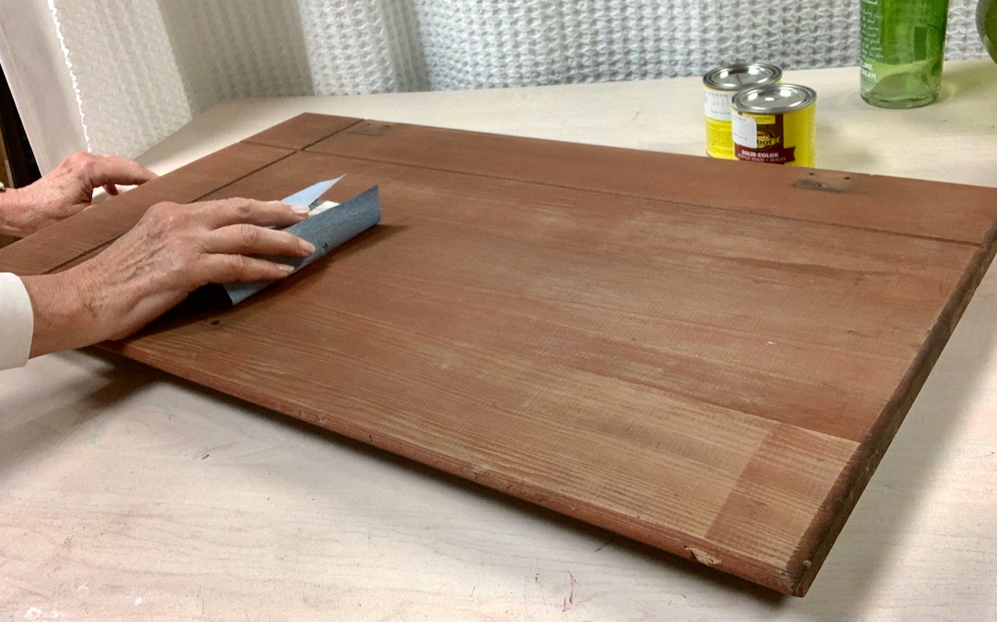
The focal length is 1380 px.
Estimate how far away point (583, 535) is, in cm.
79.3
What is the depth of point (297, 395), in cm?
87.2
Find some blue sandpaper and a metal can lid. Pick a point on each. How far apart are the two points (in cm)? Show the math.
Blue sandpaper: at (320, 230), depth ≈ 102.0 cm
Metal can lid: at (773, 99), depth ≈ 108.3 cm
Gap in the image plane ≈ 36.3 cm
Depth gap = 108.3 - 102.0 = 6.3 cm
Distance = √(gap in the image plane² + depth gap²) = √(36.3² + 6.3²) = 36.8 cm
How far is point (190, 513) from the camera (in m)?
0.838
